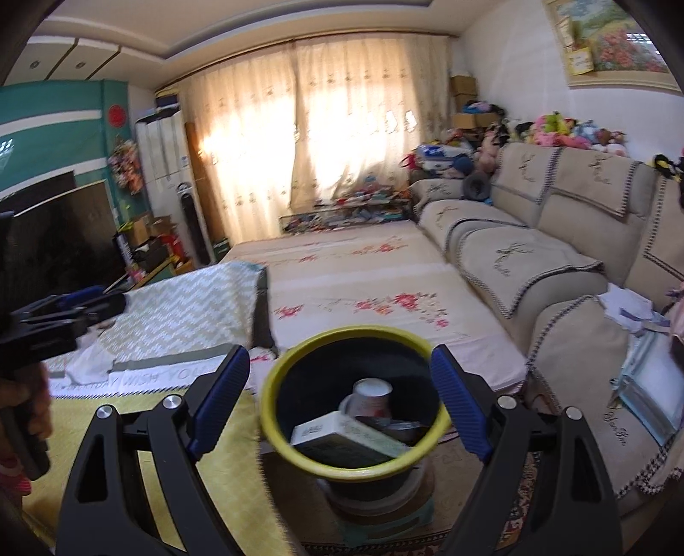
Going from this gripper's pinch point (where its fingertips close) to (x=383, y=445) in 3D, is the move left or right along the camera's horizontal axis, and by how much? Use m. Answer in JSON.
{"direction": "right", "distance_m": 0.050}

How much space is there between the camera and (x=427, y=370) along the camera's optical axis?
31.6 centimetres

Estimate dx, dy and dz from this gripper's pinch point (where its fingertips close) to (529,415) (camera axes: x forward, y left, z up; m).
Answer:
(-0.069, -0.061, -0.008)

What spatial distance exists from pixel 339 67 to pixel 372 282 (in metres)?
2.296

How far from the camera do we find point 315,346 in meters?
0.374

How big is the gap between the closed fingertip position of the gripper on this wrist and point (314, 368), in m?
0.268

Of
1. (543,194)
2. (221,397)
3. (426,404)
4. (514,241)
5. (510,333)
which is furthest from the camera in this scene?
(543,194)

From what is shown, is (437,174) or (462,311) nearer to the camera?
(462,311)

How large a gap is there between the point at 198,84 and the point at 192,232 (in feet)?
5.826

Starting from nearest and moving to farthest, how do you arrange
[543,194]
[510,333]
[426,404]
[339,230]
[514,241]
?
[426,404], [510,333], [514,241], [543,194], [339,230]

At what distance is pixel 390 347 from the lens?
0.370 metres

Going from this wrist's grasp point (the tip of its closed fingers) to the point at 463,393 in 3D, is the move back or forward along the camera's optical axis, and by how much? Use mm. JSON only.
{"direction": "back", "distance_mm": 51}

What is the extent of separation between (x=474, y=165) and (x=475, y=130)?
0.420 m

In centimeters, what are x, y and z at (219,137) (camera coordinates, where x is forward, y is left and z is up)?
(238.0, 132.4, 156.8)

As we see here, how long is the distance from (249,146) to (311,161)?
71.7 centimetres

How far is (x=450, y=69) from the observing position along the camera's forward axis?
1.961m

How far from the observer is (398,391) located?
0.382m

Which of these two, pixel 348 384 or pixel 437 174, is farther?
pixel 437 174

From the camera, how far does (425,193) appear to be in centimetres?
195.9

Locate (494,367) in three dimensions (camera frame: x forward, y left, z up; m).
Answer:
(0.788, -0.558, -0.314)

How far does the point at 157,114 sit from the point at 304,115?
61.78 inches

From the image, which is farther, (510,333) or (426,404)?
(510,333)

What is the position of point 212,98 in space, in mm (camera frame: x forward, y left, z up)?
(2150, 1406, 2012)

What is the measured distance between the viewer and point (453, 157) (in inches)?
75.98

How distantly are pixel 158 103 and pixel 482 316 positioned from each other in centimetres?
321.3

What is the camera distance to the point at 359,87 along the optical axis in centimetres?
218.7

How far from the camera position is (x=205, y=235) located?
2.397 m
